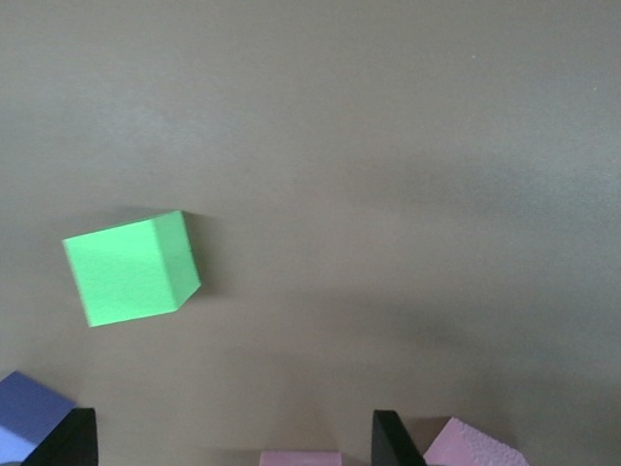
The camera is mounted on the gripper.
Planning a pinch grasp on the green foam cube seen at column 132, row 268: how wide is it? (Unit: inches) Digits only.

3.2

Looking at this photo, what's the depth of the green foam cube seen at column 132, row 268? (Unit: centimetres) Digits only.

29.2

